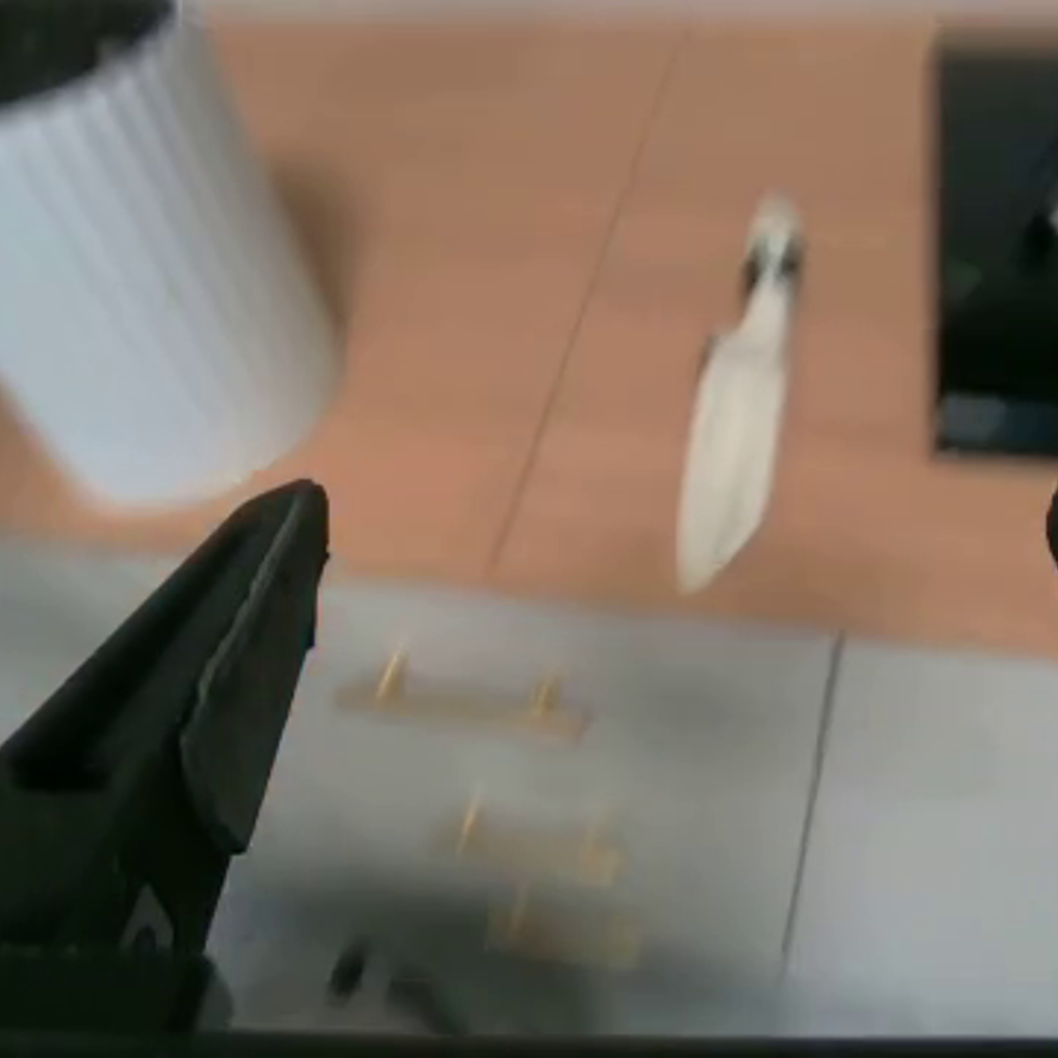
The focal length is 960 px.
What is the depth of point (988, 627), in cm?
43.5
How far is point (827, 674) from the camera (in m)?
0.52
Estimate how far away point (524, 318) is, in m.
0.58
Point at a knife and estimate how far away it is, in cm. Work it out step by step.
Position in the image: (739, 398)
Edge pixels: (699, 388), (785, 405)
Apparent size = √((785 - 699)² + (405 - 388)²) = 88 px
Real size ≈ 4.7 cm
Distance = focal length × real size / apparent size = 960 × 4.7 / 88 = 51.3 cm
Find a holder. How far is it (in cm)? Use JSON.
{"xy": [86, 239], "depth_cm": 38.0}
